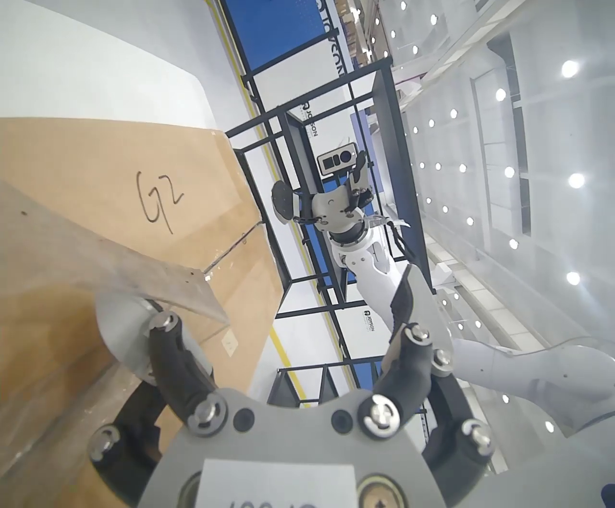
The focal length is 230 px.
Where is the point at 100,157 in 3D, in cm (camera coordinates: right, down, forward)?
(-11.2, -5.8, 12.6)

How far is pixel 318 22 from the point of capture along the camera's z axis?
2.224m

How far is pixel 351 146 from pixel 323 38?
2.849m

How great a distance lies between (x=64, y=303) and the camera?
0.322 ft

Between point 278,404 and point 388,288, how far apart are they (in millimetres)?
1504

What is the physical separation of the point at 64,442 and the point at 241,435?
9.6 centimetres

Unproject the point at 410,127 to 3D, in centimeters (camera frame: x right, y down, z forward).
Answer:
(313.6, -351.9, 601.6)

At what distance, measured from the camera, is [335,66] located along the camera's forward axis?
7.687 feet

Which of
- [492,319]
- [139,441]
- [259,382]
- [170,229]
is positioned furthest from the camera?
[492,319]

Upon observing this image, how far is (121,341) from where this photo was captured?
76mm

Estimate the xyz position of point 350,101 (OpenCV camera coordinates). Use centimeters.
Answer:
(25.3, -69.0, 99.1)

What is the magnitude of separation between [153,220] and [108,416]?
0.115 meters

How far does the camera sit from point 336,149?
1.208 feet

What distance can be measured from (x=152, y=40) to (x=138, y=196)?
193.2 cm

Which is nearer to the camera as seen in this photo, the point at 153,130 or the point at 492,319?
the point at 153,130

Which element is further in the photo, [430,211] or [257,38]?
[430,211]

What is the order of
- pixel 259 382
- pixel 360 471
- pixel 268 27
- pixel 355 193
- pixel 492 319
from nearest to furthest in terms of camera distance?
1. pixel 360 471
2. pixel 355 193
3. pixel 259 382
4. pixel 268 27
5. pixel 492 319

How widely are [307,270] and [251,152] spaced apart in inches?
67.14

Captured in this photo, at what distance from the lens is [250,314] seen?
0.820 ft

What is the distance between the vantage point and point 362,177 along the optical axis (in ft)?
0.899

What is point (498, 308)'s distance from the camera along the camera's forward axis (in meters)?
4.692

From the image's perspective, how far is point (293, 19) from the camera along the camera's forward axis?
2260 mm

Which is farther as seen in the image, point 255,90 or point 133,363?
point 255,90
